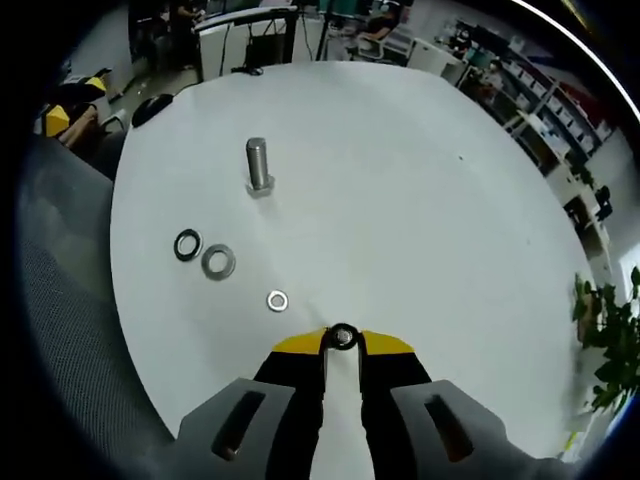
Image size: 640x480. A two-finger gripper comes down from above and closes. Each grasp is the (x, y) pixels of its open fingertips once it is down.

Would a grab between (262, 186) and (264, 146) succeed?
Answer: Yes

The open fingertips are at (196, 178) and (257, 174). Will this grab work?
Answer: No

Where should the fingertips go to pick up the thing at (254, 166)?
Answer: [[240, 167], [275, 164]]

